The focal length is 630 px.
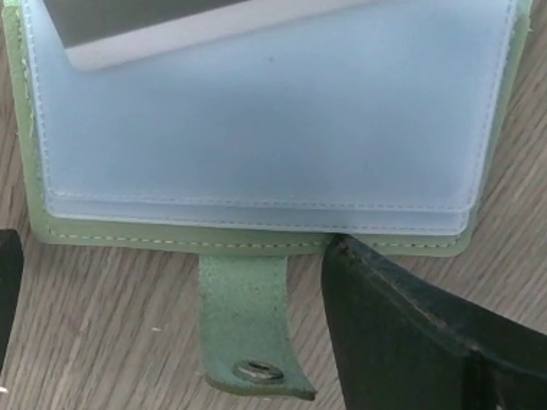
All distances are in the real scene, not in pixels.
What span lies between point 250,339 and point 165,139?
49mm

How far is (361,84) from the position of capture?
0.130 metres

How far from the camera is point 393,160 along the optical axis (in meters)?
0.139

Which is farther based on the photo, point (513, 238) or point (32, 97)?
point (513, 238)

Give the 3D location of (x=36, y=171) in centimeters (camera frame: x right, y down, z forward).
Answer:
(-5.4, -0.8, 13.6)

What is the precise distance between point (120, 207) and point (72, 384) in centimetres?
6.7

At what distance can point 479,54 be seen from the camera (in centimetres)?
12.8

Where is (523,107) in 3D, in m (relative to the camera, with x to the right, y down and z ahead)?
(0.053, -0.021, 0.142)

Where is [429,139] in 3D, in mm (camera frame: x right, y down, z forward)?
(32, -14, 137)

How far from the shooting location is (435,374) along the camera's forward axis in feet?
0.297

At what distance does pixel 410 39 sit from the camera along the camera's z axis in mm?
125

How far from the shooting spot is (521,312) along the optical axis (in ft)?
0.562

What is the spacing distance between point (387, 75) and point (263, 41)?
2.6cm

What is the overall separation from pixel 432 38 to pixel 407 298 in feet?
0.172

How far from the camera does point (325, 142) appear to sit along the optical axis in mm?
136

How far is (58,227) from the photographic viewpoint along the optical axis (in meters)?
0.145

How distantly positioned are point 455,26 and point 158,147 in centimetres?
6.4

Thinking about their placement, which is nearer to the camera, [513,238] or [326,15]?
[326,15]

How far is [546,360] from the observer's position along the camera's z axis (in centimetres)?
8.0

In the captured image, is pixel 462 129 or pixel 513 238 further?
pixel 513 238

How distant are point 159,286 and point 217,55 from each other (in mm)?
65
